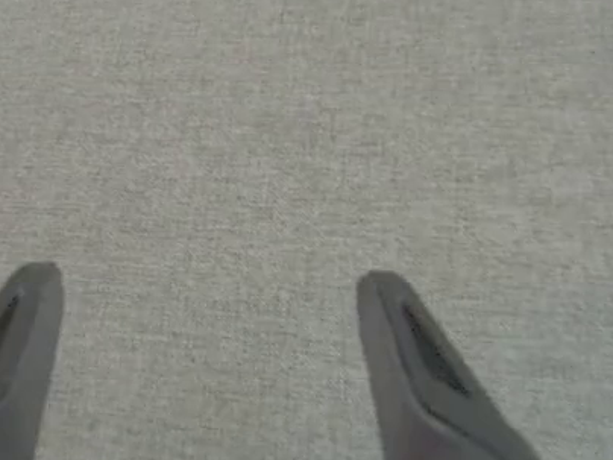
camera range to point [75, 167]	8.4 in
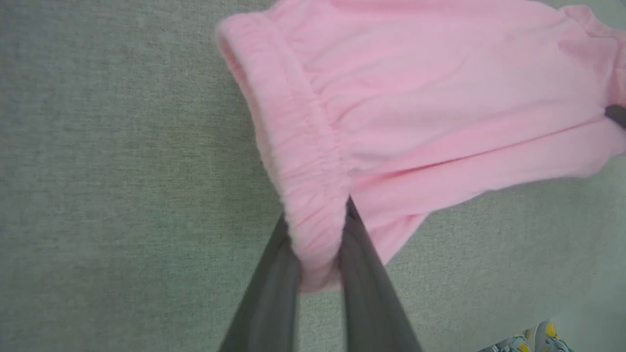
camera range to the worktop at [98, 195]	4.2 in
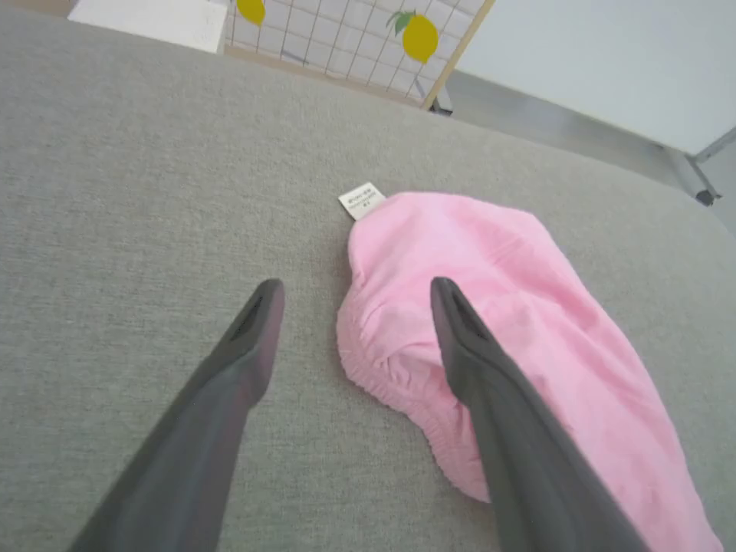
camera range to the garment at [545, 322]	8.3 in
